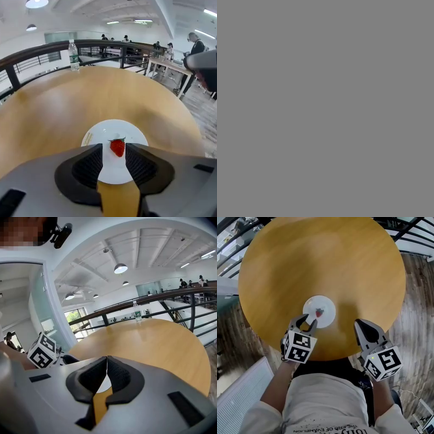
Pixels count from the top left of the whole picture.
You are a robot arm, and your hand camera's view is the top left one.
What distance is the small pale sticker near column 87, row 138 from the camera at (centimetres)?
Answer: I'd say 19.0 centimetres.
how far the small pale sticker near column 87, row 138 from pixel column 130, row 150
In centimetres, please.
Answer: Somewhere around 13.0 centimetres.
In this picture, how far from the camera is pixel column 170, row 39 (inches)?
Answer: Around 127.4 inches.
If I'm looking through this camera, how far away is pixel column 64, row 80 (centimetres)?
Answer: Pixel column 64, row 80 sits about 43.6 centimetres away.
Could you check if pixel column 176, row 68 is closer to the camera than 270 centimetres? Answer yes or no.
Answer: Yes
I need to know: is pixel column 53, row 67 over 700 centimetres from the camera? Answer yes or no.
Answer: No
